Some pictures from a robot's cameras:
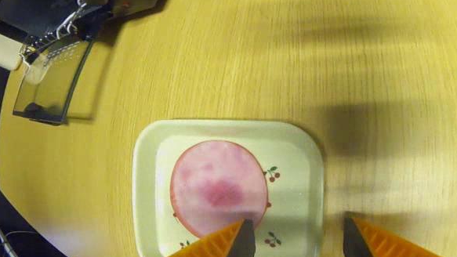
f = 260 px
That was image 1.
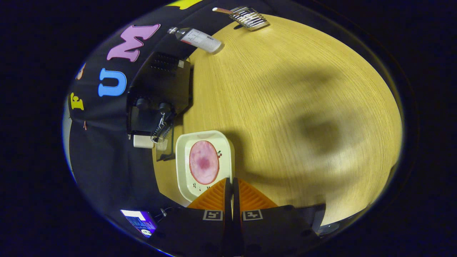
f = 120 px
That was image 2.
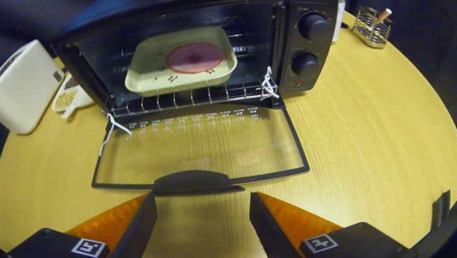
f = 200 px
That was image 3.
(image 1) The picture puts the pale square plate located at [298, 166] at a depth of 16.2 centimeters.
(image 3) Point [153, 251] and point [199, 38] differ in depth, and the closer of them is point [153, 251].
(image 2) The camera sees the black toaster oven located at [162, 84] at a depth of 24.8 centimeters.
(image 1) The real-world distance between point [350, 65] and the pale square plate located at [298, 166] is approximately 8.7 centimeters.
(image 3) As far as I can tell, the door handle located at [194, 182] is 23.6 centimeters from the camera.
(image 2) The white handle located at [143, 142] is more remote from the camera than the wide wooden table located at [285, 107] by 48.1 centimeters.
